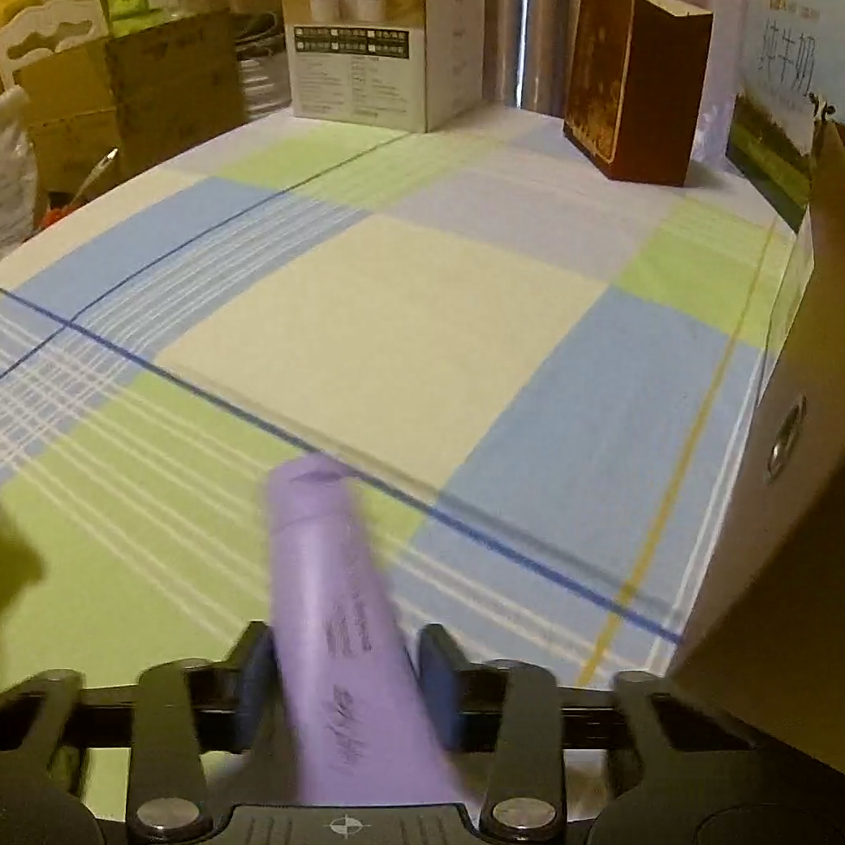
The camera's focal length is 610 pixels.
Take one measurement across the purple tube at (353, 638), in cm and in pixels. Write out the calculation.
Physical size ≈ 2.7 cm
Endpoints: (278, 665), (396, 623)
Size in pixels = √((396 − 278)² + (665 − 623)²) = 125 px
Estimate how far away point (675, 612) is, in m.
0.167
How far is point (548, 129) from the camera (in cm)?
44.3
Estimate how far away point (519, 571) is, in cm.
18.2
